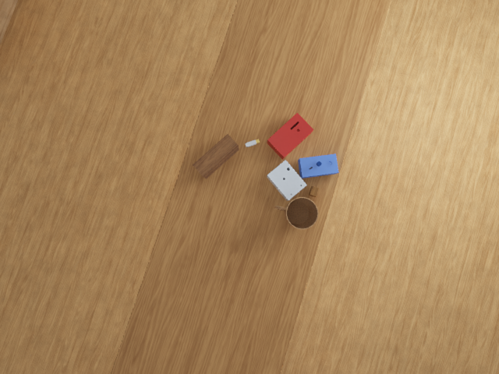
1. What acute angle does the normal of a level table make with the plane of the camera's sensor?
roughly 85°
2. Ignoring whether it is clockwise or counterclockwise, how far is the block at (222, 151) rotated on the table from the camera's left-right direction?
roughly 42°
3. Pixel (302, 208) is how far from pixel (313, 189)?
roughly 7.3 cm
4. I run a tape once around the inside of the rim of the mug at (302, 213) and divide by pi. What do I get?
roughly 9.2 cm
